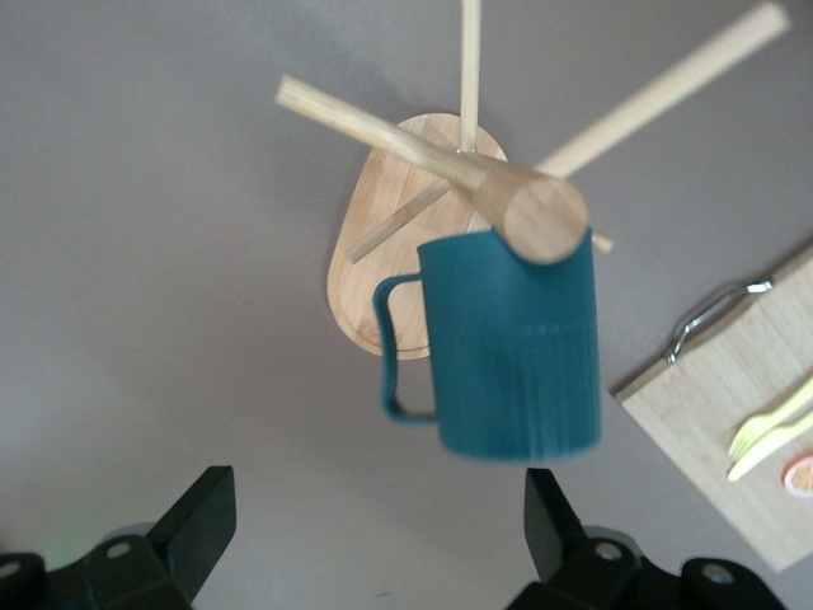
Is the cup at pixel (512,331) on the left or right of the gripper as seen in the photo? right
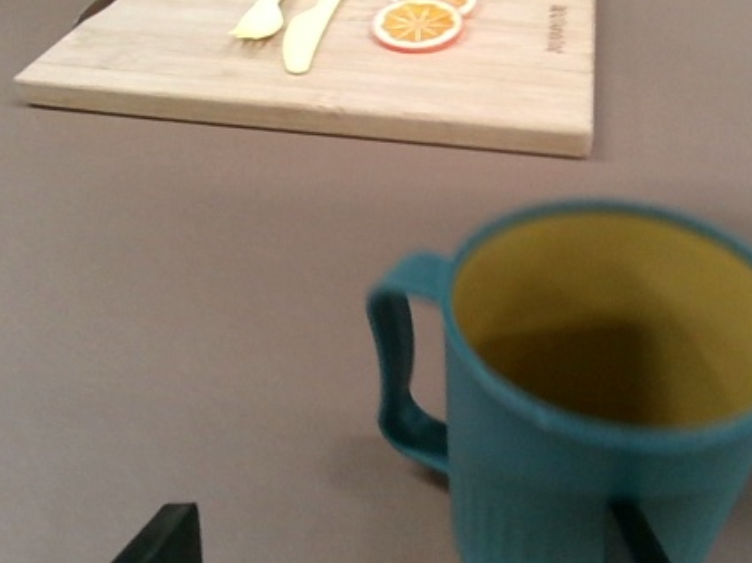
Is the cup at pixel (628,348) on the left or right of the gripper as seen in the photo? right
